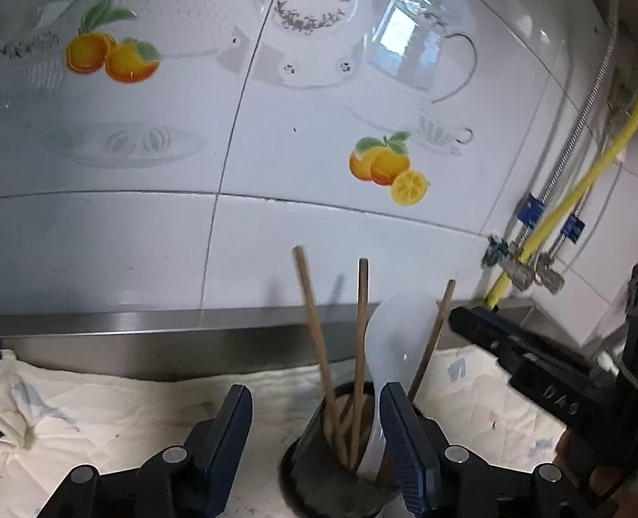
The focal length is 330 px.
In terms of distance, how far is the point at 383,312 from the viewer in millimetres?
268

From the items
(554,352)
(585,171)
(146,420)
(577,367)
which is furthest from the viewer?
(585,171)

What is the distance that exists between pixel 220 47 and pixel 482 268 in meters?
0.436

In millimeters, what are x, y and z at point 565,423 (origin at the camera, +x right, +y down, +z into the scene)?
(118, 73, 110)

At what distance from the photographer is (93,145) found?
17.3 cm

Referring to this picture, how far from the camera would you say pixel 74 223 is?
0.630 feet

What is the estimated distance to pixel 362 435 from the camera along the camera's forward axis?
254 millimetres

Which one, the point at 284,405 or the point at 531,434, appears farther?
the point at 531,434

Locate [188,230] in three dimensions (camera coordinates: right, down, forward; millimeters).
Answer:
(-99, -24, 241)

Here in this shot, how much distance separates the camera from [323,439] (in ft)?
0.677

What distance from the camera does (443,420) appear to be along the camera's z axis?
38.7 centimetres

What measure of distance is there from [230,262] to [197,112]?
0.420 feet

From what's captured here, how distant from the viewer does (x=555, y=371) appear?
4.80 inches

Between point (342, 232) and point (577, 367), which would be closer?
point (577, 367)

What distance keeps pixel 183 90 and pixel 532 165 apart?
0.417 meters

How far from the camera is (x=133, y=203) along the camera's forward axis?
0.208 m

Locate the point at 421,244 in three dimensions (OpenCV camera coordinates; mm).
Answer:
(115, -18, 362)

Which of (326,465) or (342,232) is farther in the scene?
(342,232)

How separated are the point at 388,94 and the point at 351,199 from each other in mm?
99

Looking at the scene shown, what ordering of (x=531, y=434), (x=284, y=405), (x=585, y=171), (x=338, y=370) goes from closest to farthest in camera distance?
(x=284, y=405) < (x=338, y=370) < (x=531, y=434) < (x=585, y=171)

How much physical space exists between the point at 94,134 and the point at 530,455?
24.84 inches

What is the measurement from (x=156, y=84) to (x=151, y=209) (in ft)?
0.298

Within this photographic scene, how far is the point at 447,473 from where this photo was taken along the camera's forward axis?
6.4 cm
